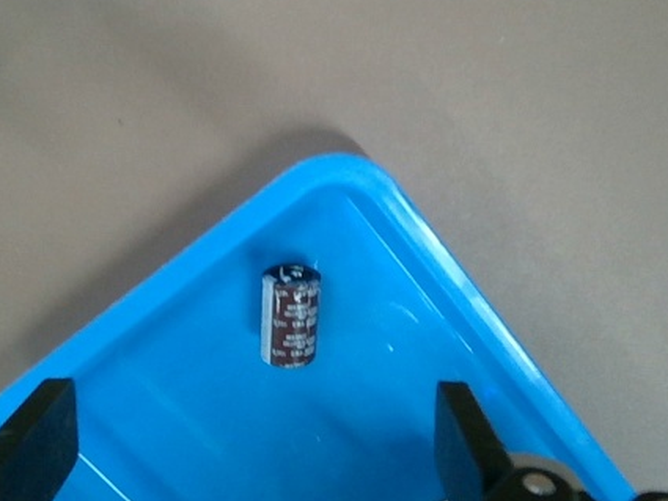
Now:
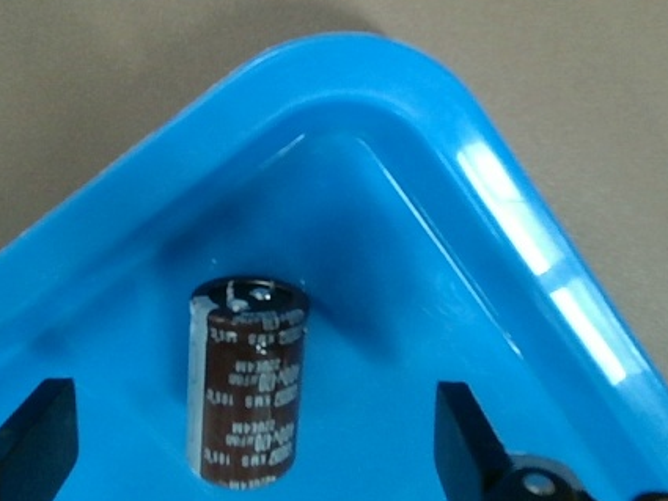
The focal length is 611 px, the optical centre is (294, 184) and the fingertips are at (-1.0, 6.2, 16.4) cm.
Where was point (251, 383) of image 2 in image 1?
[294, 315]
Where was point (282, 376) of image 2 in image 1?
[309, 312]
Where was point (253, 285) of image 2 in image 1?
[292, 268]
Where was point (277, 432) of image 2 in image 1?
[307, 339]
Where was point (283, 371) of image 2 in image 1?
[309, 309]
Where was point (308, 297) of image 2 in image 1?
[319, 274]
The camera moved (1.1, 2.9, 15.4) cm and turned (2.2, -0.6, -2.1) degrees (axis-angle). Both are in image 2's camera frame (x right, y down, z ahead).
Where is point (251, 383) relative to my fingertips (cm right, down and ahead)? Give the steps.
Same point in image 1: (294, 315)
Lens distortion: small
Without the rotation = (294, 315) rotated by (-2.2, 0.6, 2.1) degrees = (295, 340)
Shift in x = 295 - 251 = 44 px
Pixels from centre = 295 - 294 = 1 px
Depth = (focal length * move right - pixels from centre * move ahead) / shift = (611 * 1.1 - 1 * 15.4) / 44 = (672.1 - 15.4) / 44 = 656.7 / 44 = 14.9 cm
Right of the camera = (x - centre x) * depth / focal length = (251 - 294) * 14.9 / 611 = -1.0 cm
Down from the camera = (y - centre y) * depth / focal length = (383 - 184) * 14.9 / 611 = 4.9 cm
Offset = (right, down, depth) - fingertips = (-1.0, 4.9, 14.9) - (-1.0, 6.2, 16.4) = (0.0, -1.3, -1.5) cm
Would the fingertips close on that exact spot? maybe
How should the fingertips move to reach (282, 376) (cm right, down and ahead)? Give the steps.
Same point in image 1: (309, 312)
Lens distortion: small
Without the rotation = (309, 312) rotated by (-2.2, 0.6, 2.1) degrees = (310, 337)
Shift in y = 337 - 376 = -39 px
Pixels from centre = 337 - 184 = 153 px
Depth = (focal length * move down - pixels from centre * move ahead) / shift = (611 * 2.9 - 153 * 15.4) / (-39) = (1771.9 - 2356.2) / (-39) = -584.3 / (-39) = 15.0 cm
Right of the camera = (x - centre x) * depth / focal length = (282 - 294) * 15.0 / 611 = -0.3 cm
Down from the camera = (y - centre y) * depth / focal length = (376 - 184) * 15.0 / 611 = 4.7 cm
Offset = (right, down, depth) - fingertips = (-0.3, 4.7, 15.0) - (-1.0, 6.2, 16.4) = (0.7, -1.5, -1.4) cm
Would the fingertips close on that exact spot? maybe
